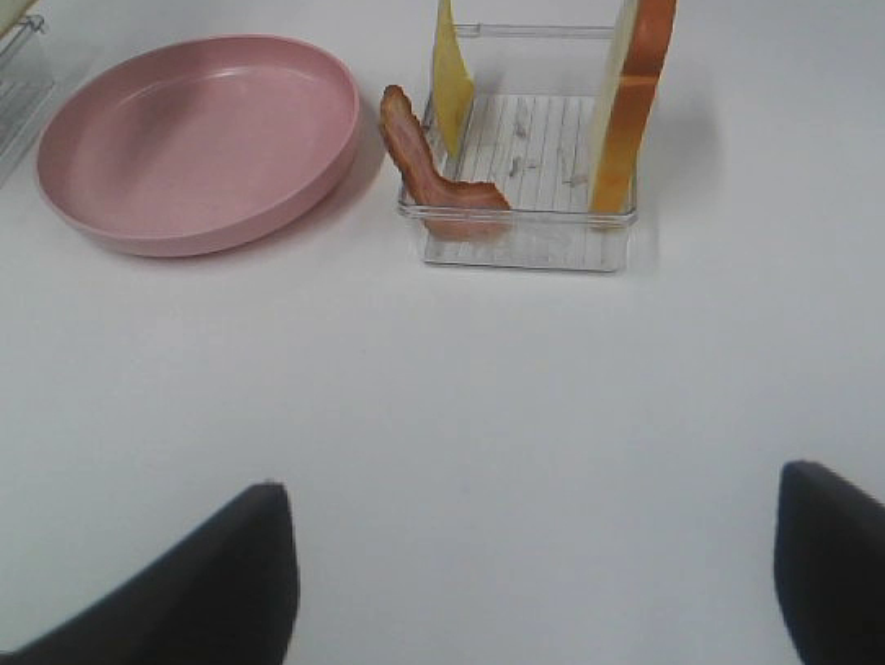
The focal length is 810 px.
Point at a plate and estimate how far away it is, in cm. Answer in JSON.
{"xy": [201, 142], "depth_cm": 55.8}
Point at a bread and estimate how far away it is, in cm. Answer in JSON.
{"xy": [644, 26], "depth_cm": 41.4}
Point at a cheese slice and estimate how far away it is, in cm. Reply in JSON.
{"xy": [451, 84], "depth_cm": 54.0}
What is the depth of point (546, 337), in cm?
44.7
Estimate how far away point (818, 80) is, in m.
0.588
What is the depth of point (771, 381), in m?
0.424
